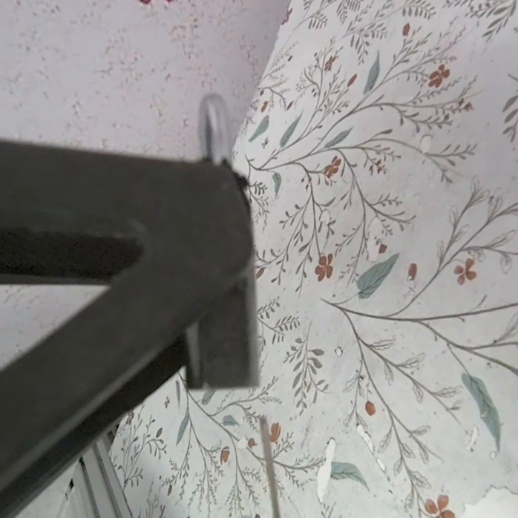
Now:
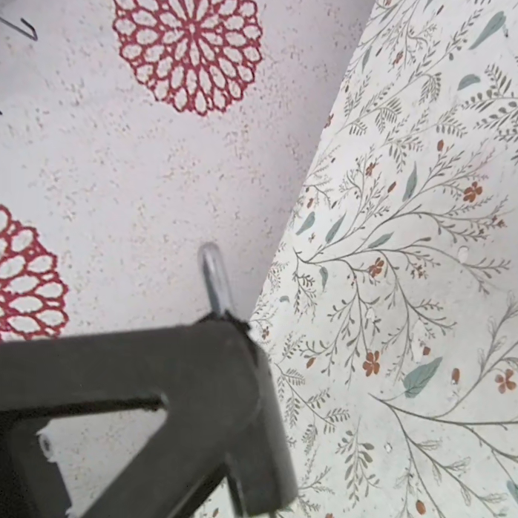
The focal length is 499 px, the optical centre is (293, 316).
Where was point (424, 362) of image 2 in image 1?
[379, 260]
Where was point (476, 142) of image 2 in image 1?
[445, 22]
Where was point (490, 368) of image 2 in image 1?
[449, 260]
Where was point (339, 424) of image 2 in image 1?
[288, 333]
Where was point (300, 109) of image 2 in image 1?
[256, 6]
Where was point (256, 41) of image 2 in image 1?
out of view
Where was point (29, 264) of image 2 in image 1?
out of view
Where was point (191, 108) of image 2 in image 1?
out of view
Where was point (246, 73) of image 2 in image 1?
out of view
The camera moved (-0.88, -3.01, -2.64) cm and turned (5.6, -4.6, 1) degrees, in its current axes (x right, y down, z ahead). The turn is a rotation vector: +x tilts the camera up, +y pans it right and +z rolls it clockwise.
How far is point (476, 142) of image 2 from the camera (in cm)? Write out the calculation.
Same point in image 1: (445, 22)
Lens distortion: small, but non-square pixels can throw off triangulation
Depth by eye ≈ 34.0 cm
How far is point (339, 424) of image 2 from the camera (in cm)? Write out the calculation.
Same point in image 1: (288, 333)
Lens distortion: small, but non-square pixels can throw off triangulation
Depth by eye ≈ 36.0 cm
